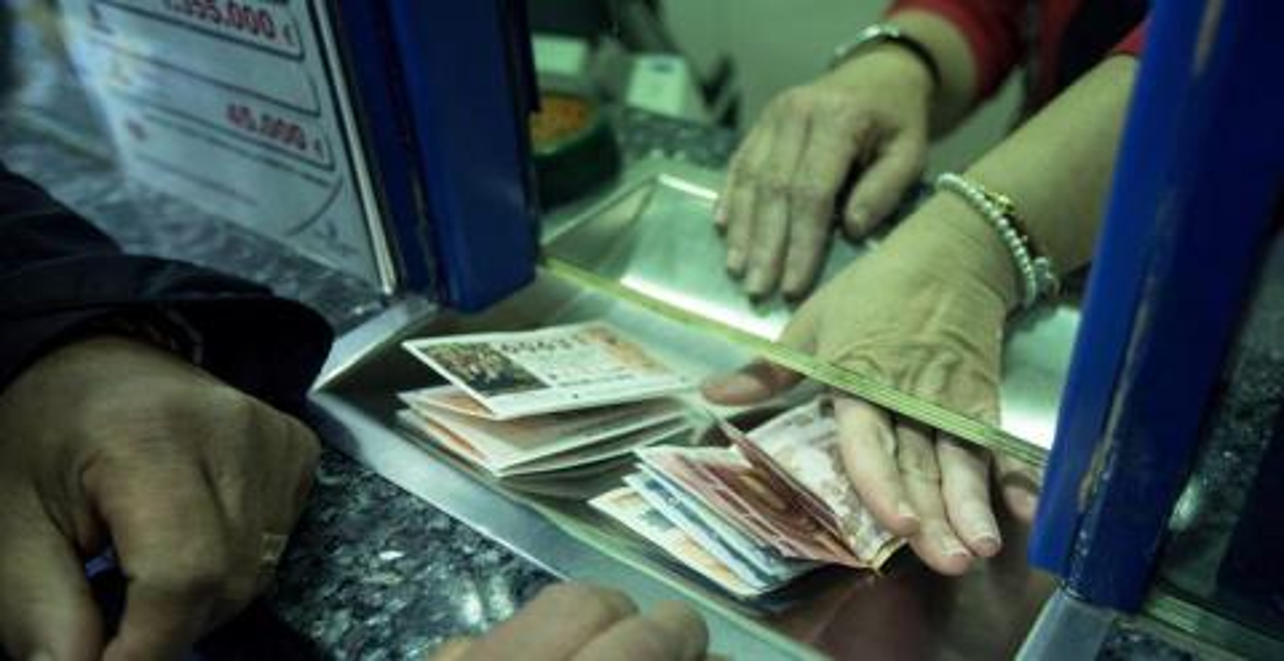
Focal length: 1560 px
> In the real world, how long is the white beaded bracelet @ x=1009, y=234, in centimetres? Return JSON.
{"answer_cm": 6.5}
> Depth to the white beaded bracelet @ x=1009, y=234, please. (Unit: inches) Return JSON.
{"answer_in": 25.8}
